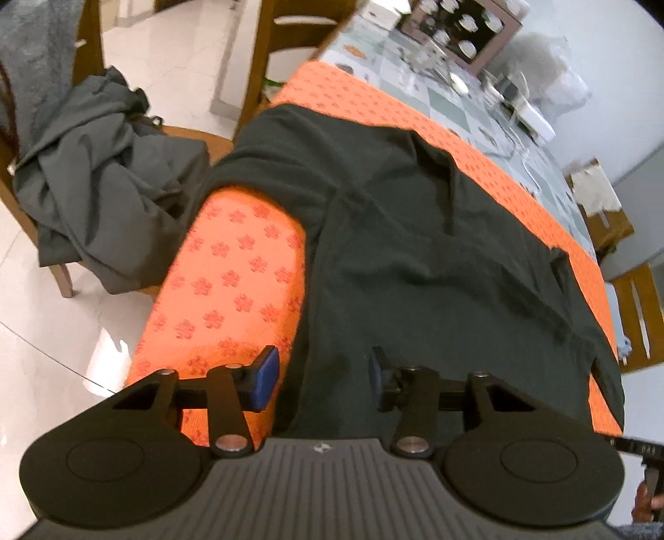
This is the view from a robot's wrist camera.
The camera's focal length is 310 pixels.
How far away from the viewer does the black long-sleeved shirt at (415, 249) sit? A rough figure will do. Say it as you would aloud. Twenty-five centimetres.
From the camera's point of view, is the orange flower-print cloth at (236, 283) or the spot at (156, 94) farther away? The spot at (156, 94).
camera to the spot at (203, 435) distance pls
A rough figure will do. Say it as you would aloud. Fifteen centimetres.
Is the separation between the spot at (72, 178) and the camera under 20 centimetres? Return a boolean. False
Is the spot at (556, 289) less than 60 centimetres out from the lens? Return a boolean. True
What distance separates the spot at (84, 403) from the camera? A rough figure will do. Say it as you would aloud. Sixty-seven centimetres.
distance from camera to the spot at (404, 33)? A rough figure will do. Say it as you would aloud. Sixty-nine centimetres.
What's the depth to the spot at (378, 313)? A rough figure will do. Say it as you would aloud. Twenty-one centimetres.
